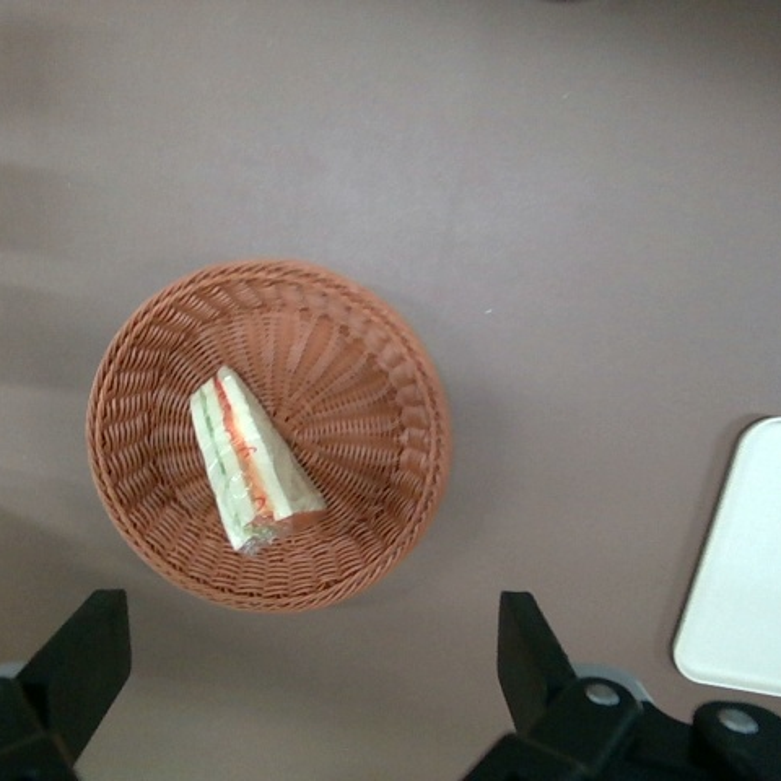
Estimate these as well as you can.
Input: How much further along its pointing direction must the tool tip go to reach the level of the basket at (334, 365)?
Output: Looks like 377 mm.
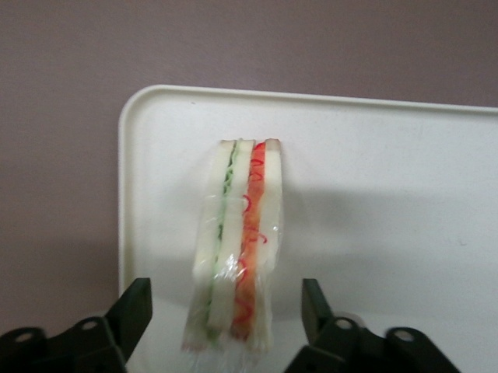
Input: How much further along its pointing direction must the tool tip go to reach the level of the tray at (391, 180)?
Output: Looks like 85 mm.
